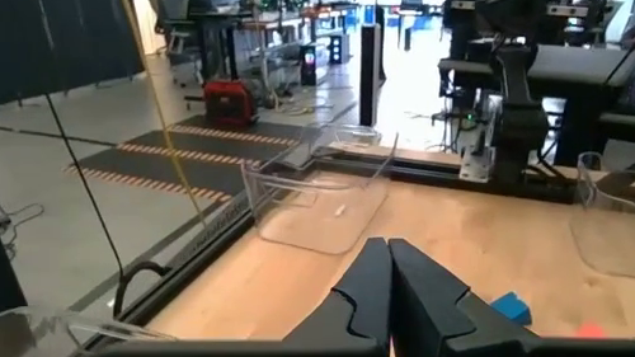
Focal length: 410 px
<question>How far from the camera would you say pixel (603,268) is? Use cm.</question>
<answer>49.0</answer>
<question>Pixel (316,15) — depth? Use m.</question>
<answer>4.792</answer>
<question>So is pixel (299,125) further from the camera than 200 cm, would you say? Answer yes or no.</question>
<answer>yes</answer>
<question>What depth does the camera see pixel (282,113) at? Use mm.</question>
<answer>4516</answer>
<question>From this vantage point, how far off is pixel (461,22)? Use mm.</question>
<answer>576</answer>
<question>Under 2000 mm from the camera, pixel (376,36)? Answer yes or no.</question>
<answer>no</answer>
